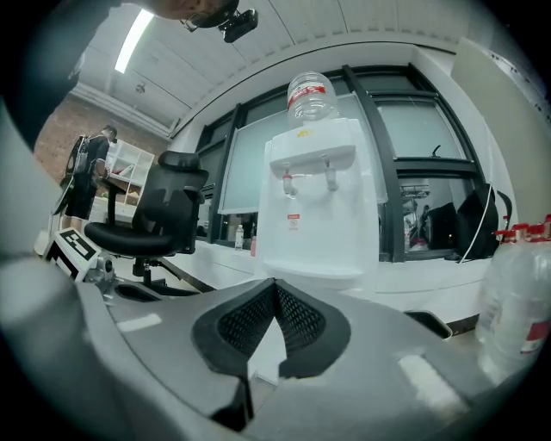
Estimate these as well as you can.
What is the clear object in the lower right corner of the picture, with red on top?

Plastic water bottles

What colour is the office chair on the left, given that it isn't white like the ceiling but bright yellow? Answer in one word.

Black

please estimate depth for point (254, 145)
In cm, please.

141.1 cm

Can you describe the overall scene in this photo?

A fisheye view from a gripper shows an office-like room with dark-framed windows and a white ceiling. A white water dispenser stands in the middle, with a black office chair to its left and clear plastic bottles at the right edge. A person in dark clothing is in the background on the left.

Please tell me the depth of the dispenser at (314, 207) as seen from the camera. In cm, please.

32.0 cm

